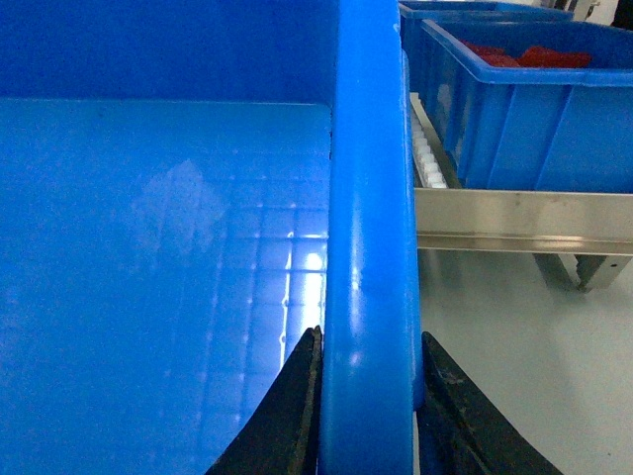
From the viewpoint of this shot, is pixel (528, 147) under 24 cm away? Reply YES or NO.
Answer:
NO.
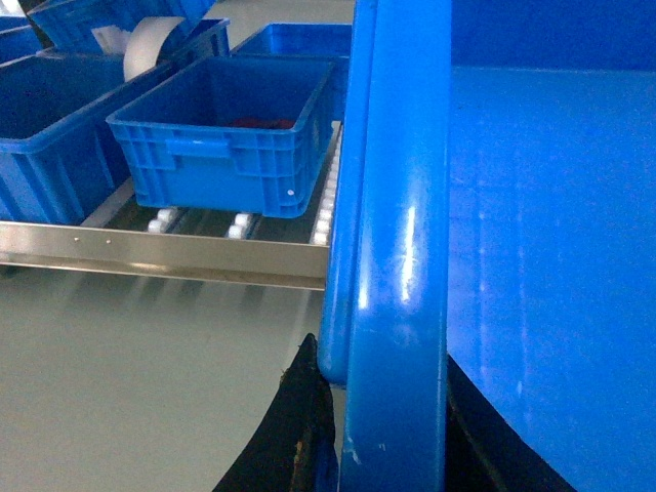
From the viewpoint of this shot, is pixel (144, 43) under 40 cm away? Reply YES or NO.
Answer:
NO.
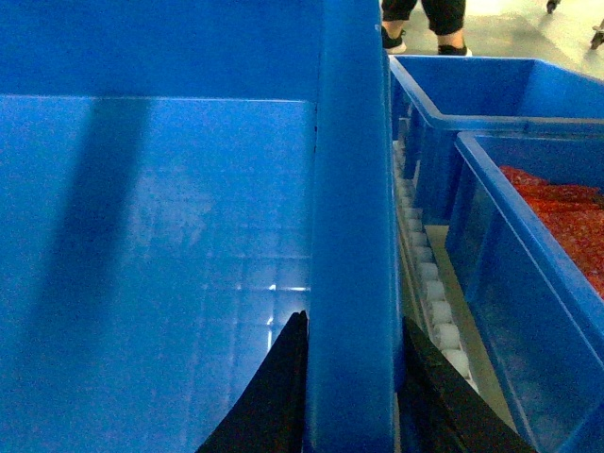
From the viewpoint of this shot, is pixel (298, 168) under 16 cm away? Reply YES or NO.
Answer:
NO.
